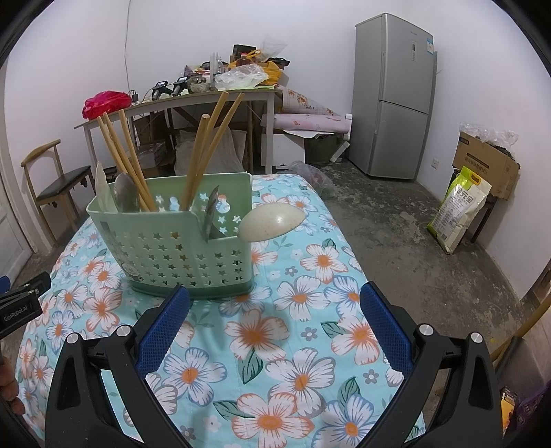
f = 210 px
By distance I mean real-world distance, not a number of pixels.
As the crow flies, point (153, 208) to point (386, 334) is 8.9 inches.
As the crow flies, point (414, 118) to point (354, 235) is 55.0 inches.
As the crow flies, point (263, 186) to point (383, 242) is 37.9 inches.
